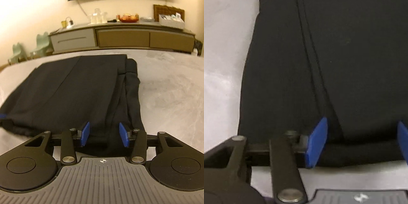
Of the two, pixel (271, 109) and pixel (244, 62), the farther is pixel (244, 62).
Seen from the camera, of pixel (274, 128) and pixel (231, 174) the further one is pixel (274, 128).
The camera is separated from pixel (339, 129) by 16.0 centimeters.
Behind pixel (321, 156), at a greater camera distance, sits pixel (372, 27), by 5.1 centimeters.
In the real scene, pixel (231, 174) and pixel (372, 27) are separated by 18.7 centimeters, point to point.
